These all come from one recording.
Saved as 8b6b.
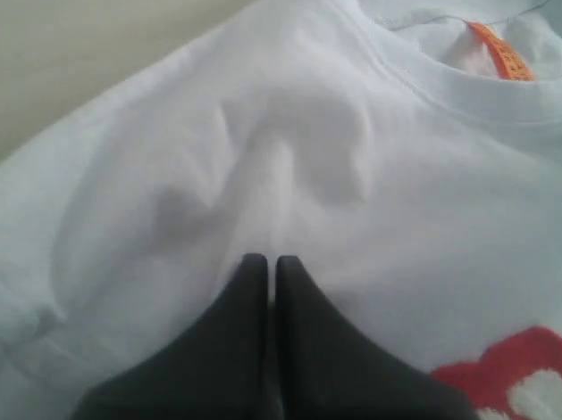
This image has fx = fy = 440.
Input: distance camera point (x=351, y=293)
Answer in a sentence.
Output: It's 13.2 cm away.
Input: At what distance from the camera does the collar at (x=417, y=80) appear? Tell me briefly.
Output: Roughly 17.3 cm from the viewpoint.
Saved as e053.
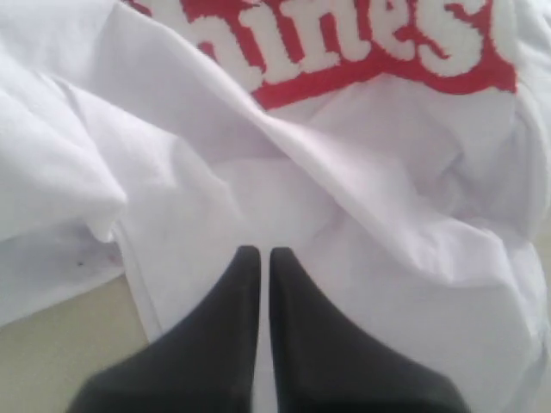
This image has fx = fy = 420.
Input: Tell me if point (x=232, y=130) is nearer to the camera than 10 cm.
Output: Nope.
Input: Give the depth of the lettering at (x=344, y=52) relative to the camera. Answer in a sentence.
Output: The camera is 24.5 cm from the lettering at (x=344, y=52).
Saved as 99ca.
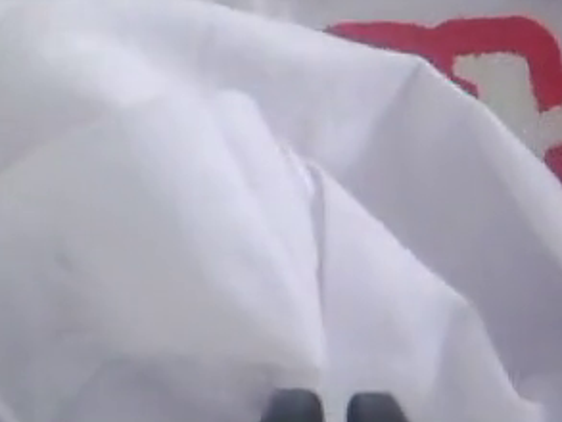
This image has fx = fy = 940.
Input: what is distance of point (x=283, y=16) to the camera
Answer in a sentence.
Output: That's 28.5 cm.
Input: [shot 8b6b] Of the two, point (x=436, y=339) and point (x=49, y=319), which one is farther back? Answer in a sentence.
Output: Point (x=436, y=339) lies farther out.
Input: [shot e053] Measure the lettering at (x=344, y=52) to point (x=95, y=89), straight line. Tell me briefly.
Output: 13.6 cm
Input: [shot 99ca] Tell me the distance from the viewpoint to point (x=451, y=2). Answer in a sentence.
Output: Its depth is about 28.6 cm.
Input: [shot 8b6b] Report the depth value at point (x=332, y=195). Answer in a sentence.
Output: I'd say 14.3 cm.
